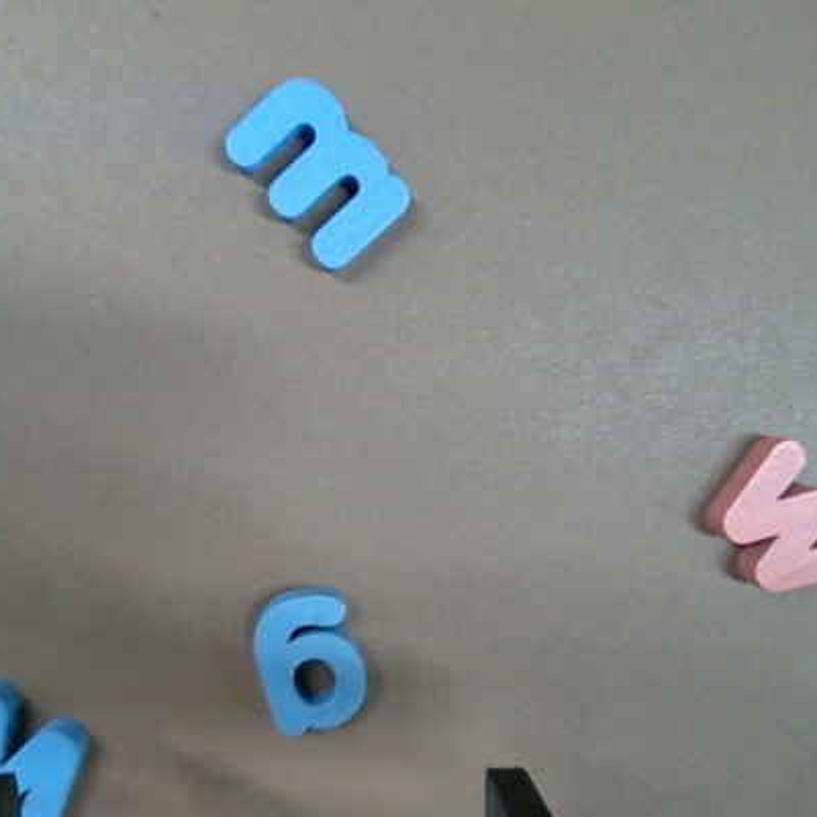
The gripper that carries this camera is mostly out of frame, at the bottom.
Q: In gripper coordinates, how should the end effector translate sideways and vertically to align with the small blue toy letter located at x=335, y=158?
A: right by 1.7 centimeters and up by 12.9 centimeters
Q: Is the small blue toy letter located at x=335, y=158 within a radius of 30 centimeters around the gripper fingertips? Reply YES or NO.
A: YES
